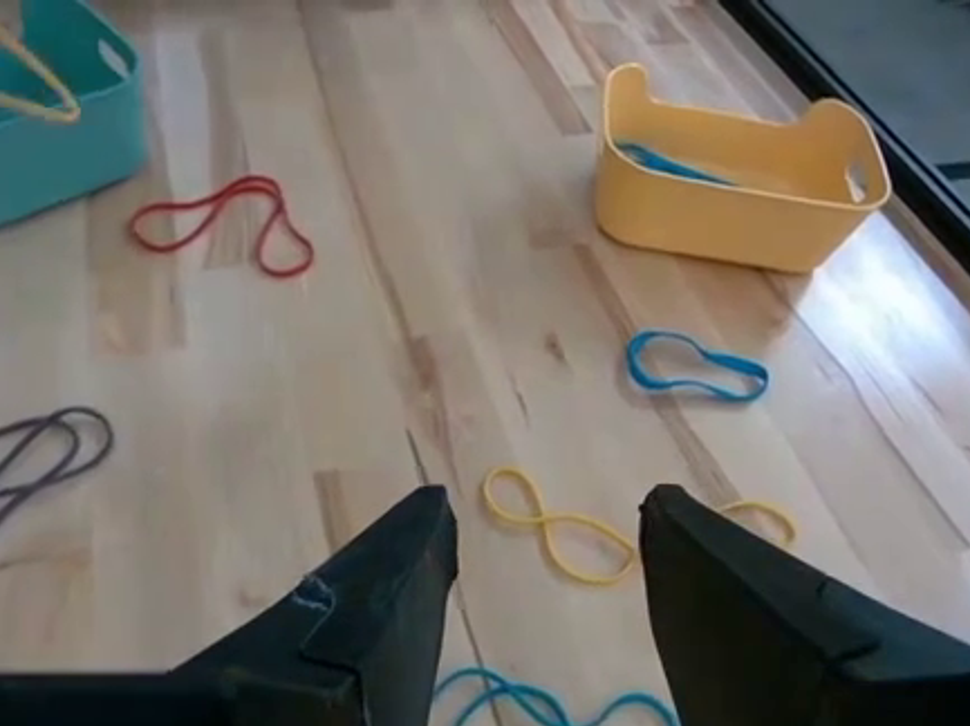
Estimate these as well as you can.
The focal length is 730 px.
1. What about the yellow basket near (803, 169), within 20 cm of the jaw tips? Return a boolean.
False
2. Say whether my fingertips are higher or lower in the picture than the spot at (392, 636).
Higher
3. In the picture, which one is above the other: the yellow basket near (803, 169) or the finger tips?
The yellow basket near (803, 169)
